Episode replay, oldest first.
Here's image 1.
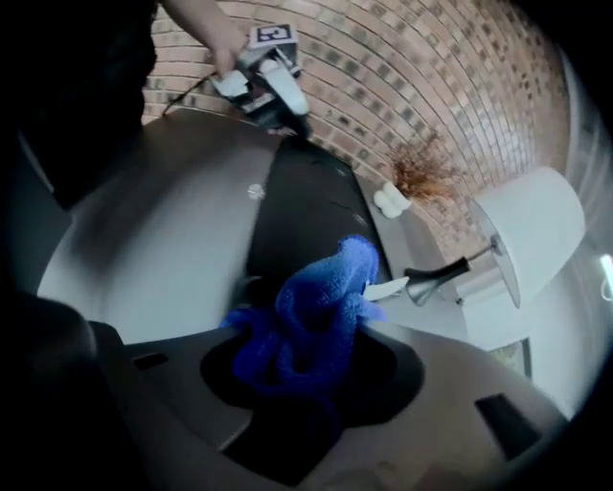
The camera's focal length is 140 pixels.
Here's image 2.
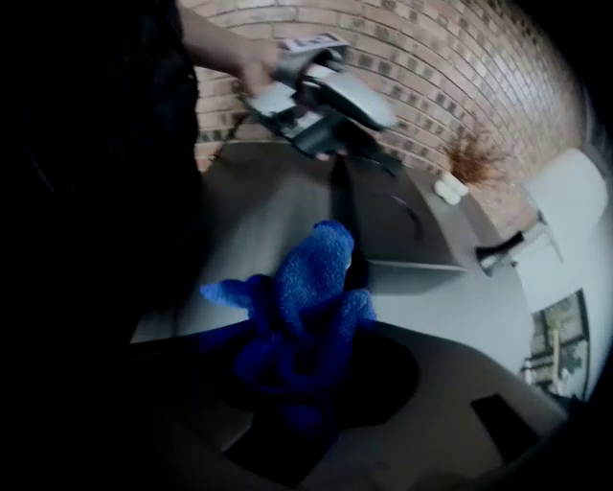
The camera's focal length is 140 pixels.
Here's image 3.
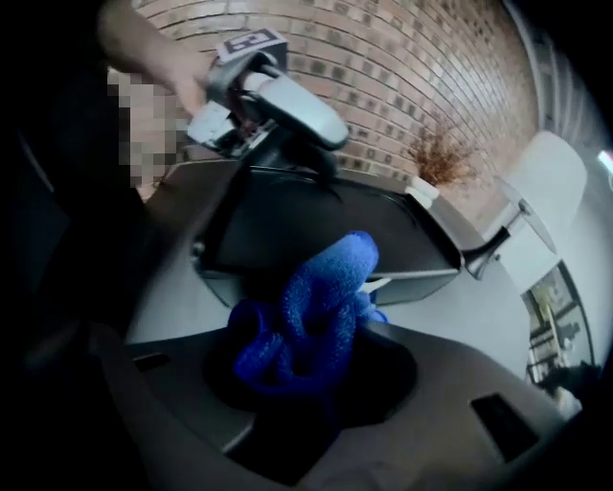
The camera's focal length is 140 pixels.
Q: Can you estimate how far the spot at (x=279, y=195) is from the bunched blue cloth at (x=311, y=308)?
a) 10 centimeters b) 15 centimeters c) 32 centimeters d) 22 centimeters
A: a) 10 centimeters
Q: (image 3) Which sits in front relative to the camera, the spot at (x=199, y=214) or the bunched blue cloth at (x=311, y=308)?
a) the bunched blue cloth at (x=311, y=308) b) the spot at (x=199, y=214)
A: a) the bunched blue cloth at (x=311, y=308)
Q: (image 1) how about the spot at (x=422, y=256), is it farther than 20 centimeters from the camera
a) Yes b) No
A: a) Yes
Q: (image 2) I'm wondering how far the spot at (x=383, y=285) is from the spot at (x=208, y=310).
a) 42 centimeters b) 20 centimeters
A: b) 20 centimeters
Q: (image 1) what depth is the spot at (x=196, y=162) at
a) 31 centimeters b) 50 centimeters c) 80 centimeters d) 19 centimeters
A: d) 19 centimeters
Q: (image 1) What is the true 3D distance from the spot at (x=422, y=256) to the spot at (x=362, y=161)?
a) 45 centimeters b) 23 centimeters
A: a) 45 centimeters
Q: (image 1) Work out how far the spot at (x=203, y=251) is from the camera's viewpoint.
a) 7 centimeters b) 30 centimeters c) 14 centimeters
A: c) 14 centimeters
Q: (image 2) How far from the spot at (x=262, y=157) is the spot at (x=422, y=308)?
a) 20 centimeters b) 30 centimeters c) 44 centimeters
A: c) 44 centimeters
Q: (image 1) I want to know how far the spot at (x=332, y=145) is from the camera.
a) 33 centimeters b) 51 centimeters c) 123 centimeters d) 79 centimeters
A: b) 51 centimeters
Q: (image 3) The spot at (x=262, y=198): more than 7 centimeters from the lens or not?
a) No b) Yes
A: b) Yes
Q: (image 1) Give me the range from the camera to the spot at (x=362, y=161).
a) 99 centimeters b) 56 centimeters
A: b) 56 centimeters
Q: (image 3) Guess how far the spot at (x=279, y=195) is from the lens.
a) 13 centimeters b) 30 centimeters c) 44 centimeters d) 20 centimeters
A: a) 13 centimeters
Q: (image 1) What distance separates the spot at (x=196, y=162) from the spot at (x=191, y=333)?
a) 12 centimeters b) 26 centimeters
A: b) 26 centimeters
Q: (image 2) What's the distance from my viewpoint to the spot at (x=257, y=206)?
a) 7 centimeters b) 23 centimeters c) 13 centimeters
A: b) 23 centimeters
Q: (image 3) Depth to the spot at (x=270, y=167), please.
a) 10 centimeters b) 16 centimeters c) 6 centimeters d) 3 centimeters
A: b) 16 centimeters
